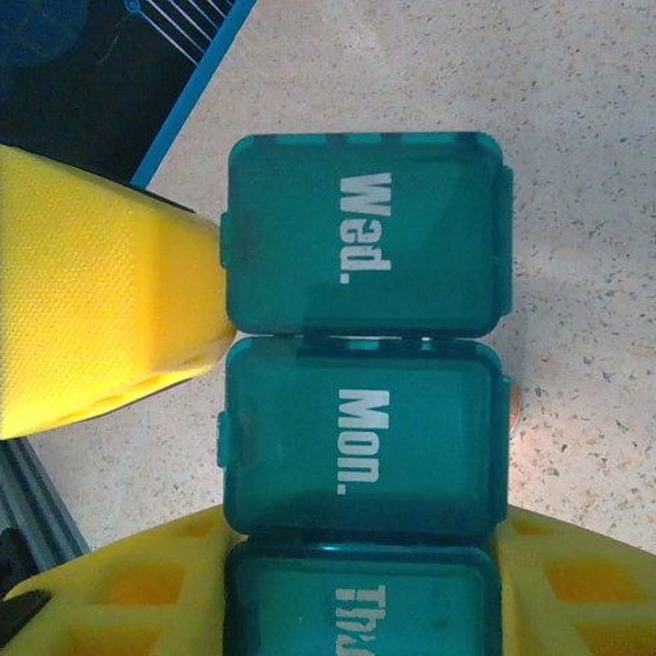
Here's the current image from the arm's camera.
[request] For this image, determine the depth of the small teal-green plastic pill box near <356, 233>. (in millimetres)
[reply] Around 74 millimetres.
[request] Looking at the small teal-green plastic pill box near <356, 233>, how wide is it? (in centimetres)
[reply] Around 2.8 centimetres.
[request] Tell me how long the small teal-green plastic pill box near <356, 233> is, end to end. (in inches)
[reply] Around 1.6 inches.
